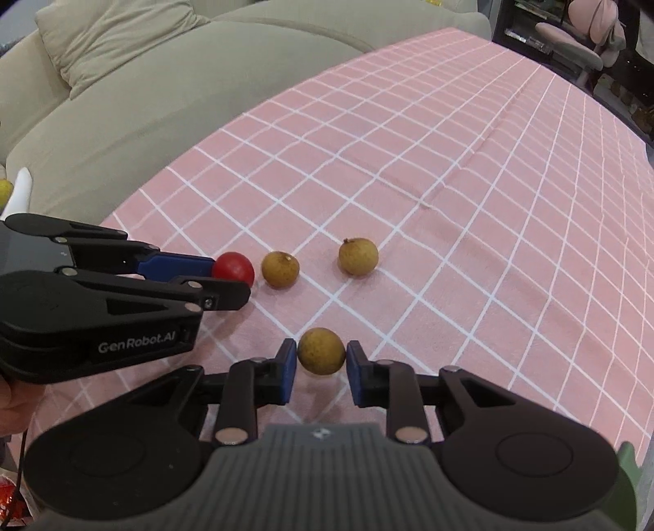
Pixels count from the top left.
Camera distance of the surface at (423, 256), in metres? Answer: 0.223m
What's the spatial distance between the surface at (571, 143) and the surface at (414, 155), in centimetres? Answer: 29.3cm
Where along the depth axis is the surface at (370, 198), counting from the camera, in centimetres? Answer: 25.2cm
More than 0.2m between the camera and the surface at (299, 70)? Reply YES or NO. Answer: YES
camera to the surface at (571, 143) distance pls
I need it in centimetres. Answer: 31.3cm
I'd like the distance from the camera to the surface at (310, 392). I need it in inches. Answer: 7.1in
